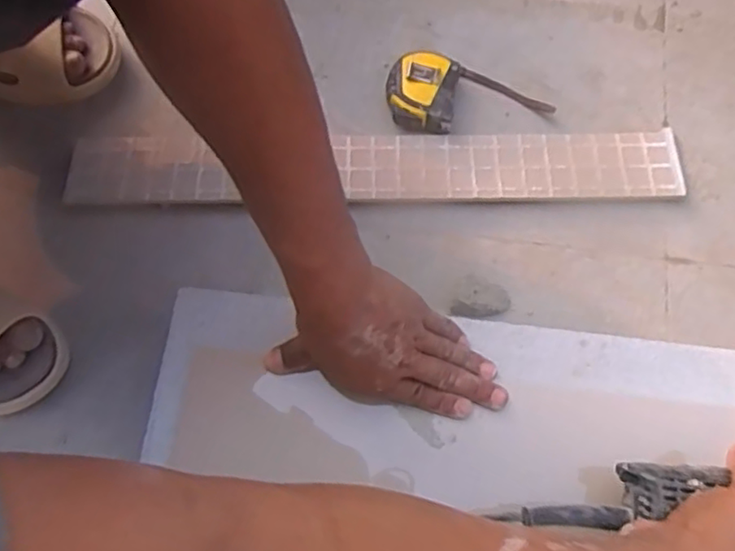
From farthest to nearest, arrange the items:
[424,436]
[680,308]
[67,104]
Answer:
1. [67,104]
2. [680,308]
3. [424,436]

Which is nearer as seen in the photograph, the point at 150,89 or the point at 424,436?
the point at 424,436

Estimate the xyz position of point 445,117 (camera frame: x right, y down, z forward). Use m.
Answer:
(0.076, -0.154, 0.624)

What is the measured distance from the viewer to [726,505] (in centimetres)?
36.9

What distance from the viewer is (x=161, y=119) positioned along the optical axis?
0.67m

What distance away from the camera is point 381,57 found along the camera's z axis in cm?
68.4

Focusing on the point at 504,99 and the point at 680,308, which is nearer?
the point at 680,308

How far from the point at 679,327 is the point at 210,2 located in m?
0.49

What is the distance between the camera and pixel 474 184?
0.62 metres

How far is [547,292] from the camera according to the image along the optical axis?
23.46 inches

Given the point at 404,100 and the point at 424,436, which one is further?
the point at 404,100

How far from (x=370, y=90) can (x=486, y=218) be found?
189mm

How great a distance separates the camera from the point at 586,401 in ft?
1.62

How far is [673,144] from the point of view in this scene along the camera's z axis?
637 millimetres

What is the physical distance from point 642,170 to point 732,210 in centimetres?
9.4

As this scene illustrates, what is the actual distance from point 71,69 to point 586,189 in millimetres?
528

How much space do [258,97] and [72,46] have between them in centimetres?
46.2

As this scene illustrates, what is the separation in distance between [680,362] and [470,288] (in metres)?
0.18

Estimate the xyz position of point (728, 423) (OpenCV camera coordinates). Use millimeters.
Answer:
(268, 110, 477)

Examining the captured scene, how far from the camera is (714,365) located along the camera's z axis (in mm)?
498

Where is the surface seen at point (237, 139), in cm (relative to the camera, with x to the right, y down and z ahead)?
(-6.6, -6.9, 32.7)

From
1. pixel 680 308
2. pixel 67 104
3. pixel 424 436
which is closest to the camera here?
pixel 424 436

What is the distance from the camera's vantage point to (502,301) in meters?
0.59
